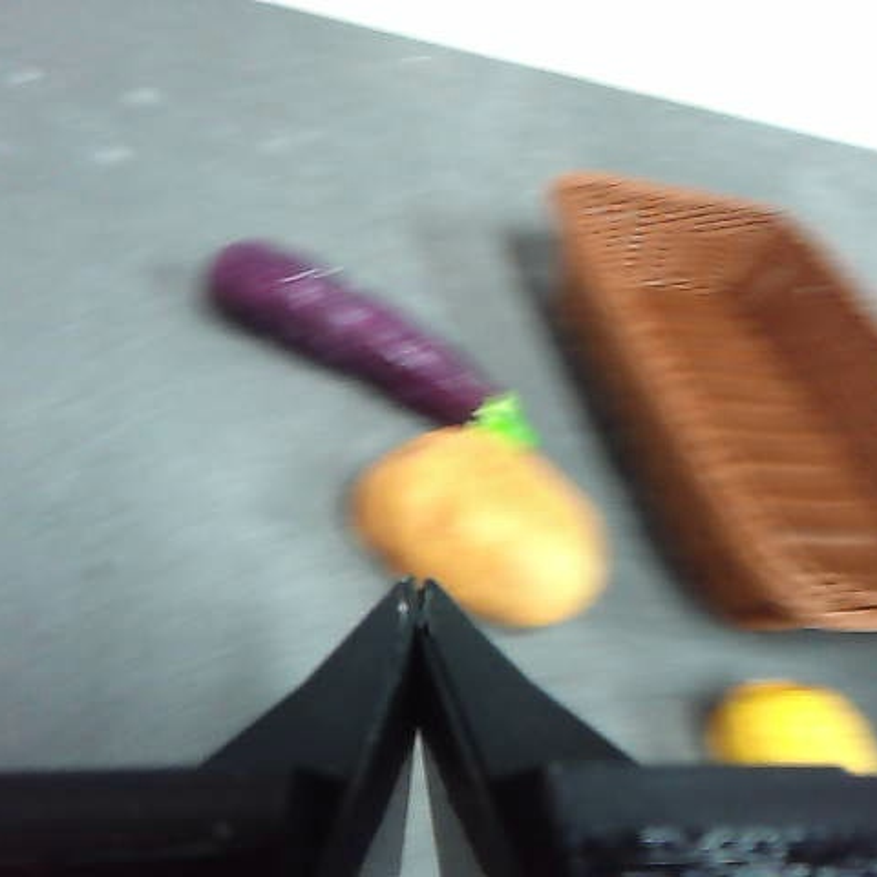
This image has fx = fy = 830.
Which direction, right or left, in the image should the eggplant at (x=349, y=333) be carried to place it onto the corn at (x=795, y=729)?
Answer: right
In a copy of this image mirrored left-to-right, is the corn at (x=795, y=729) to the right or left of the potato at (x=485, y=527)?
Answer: left
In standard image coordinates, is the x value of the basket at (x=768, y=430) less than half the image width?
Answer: no
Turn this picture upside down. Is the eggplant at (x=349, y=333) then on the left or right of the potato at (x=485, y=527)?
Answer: right
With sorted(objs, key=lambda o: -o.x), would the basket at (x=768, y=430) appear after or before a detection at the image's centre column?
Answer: before
